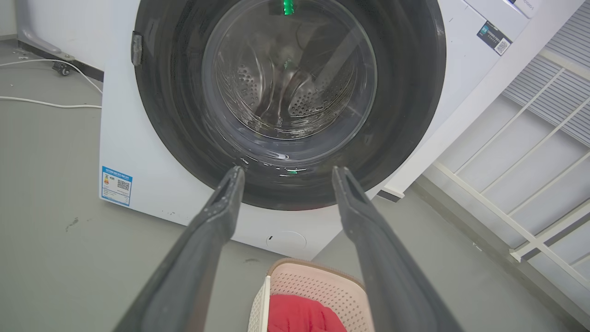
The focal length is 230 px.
What is the direct line distance between pixel (319, 314) and the basket at (318, 281)? Round it. Reply in plain English.
Answer:
Close to 8 centimetres.
What is the direct line distance between pixel (115, 311) and pixel (399, 20)? Round it. Reply in plain English.
Answer:
Close to 75 centimetres.
What is the direct line distance between pixel (130, 237) and pixel (497, 168)? Round it. Reply in plain English.
Answer:
Close to 204 centimetres.
What is the direct line distance between pixel (515, 136) and pixel (172, 231)? Round it. Reply in plain English.
Answer:
Close to 197 centimetres.
Which has the larger depth value, pixel (172, 231) or pixel (115, 311)? Reply in plain English.
Answer:
Pixel (172, 231), it's more distant.
